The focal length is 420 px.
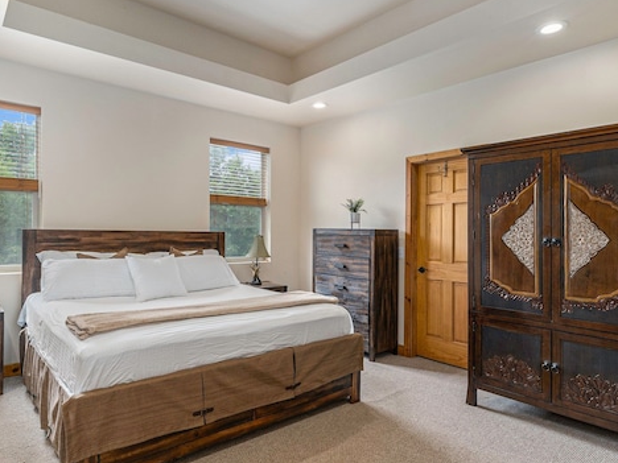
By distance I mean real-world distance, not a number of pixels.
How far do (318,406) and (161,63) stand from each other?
3.09 metres

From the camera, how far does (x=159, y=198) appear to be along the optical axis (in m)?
4.39

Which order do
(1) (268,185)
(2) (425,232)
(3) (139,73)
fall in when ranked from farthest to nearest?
(1) (268,185), (2) (425,232), (3) (139,73)

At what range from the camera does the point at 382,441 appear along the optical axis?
8.52ft

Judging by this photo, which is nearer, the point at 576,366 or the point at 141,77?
the point at 576,366

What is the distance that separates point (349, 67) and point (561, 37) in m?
1.67

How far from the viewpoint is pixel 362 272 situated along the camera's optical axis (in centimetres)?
436

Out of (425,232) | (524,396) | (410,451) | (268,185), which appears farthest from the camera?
(268,185)

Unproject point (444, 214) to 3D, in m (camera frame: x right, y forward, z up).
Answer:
(1.35, 4.26, 0.17)

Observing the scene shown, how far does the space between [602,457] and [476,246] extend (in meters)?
1.46

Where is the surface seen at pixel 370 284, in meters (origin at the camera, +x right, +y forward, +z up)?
(0.62, 4.29, -0.54)

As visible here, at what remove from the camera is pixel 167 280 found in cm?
348

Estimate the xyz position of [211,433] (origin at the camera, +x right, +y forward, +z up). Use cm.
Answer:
(-56, 237, -115)

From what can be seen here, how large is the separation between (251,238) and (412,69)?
274cm

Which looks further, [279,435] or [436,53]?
[436,53]

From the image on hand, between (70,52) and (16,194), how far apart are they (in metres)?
1.36

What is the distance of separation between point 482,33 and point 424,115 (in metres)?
1.32

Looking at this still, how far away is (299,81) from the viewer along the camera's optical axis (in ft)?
14.7

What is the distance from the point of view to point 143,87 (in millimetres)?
4103

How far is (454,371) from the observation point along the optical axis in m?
4.04

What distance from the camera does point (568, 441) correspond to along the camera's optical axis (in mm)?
2693

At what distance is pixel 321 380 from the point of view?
9.49 ft

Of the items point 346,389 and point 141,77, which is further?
point 141,77
